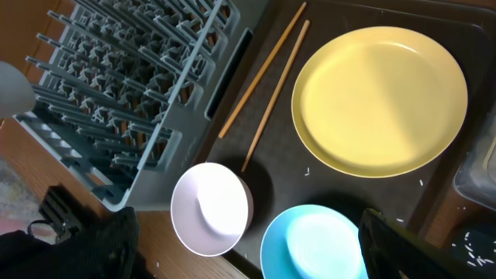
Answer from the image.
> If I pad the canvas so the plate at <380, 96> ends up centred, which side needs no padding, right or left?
Left
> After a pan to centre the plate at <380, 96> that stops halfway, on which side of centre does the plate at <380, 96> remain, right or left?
Right
